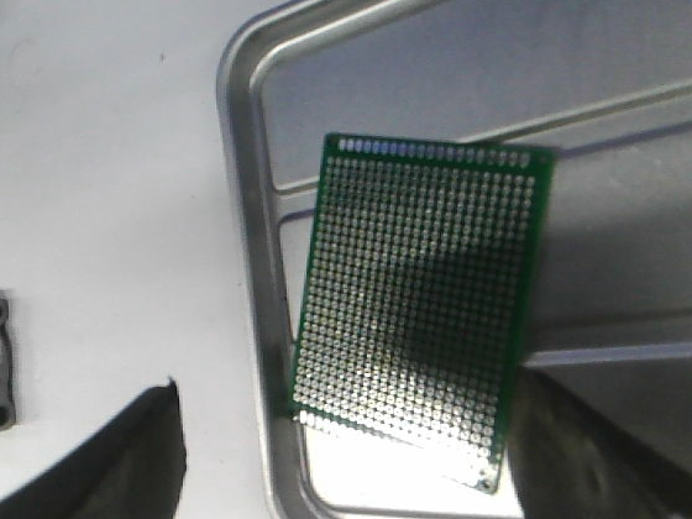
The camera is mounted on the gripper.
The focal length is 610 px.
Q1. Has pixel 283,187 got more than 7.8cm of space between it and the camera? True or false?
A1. True

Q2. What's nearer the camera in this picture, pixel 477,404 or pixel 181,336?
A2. Pixel 477,404

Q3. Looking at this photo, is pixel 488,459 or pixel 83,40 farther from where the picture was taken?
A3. Pixel 83,40

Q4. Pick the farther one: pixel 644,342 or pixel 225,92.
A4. Pixel 225,92

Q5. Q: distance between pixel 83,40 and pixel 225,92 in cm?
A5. 8.1cm

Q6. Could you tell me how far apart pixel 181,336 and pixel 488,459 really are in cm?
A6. 10.4cm

